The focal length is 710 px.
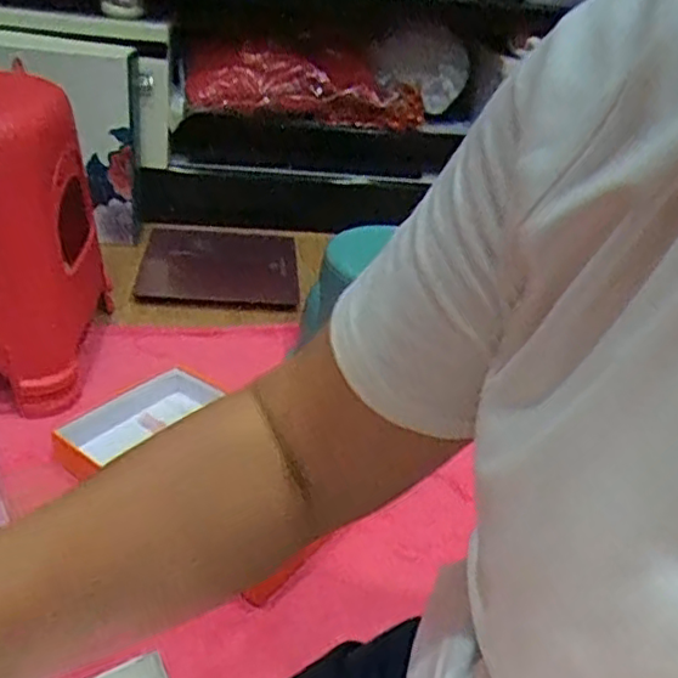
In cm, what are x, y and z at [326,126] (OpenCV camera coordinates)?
(-2.4, -40.5, 136.1)

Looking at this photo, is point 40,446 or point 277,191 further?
point 277,191

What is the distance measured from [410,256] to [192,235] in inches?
46.85

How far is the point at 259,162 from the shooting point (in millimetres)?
1350

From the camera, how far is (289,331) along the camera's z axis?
1.051 m

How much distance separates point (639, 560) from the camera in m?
0.190

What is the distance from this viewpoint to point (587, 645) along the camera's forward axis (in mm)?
197

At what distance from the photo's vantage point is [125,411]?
33.52 inches

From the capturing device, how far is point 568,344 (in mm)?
237

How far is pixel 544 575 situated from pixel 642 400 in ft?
0.198

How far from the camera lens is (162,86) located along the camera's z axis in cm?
125.4

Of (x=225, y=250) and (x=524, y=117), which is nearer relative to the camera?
(x=524, y=117)

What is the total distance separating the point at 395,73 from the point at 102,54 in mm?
545

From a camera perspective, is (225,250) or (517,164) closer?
(517,164)

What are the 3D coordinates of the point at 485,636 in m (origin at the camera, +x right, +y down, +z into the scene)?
(0.052, 0.107, 0.255)

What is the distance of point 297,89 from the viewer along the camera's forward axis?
4.407 ft

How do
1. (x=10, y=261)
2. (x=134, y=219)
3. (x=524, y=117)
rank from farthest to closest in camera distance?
(x=134, y=219) > (x=10, y=261) > (x=524, y=117)

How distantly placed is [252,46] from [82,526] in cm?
119.6

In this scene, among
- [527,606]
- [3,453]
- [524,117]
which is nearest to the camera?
[527,606]

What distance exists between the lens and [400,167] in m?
1.410

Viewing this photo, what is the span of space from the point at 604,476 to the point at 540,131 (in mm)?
116

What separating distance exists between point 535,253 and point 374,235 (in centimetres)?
79.7

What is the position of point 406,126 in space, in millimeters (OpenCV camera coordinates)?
(132, -414, 1391)
